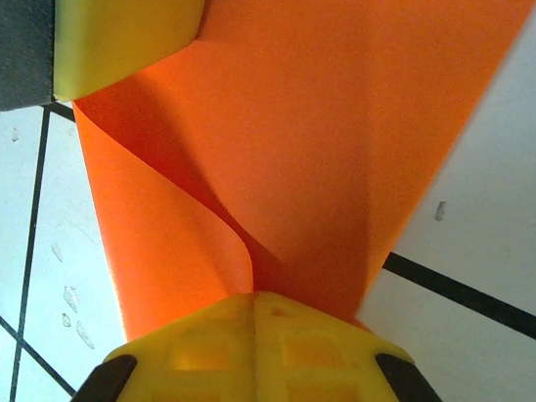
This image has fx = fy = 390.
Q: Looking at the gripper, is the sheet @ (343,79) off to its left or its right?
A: right
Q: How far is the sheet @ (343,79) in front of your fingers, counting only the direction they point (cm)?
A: 1.1
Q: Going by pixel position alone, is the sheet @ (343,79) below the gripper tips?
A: no
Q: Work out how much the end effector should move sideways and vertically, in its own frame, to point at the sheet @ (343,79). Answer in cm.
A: right 1.8 and up 5.4
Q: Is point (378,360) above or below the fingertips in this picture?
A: below
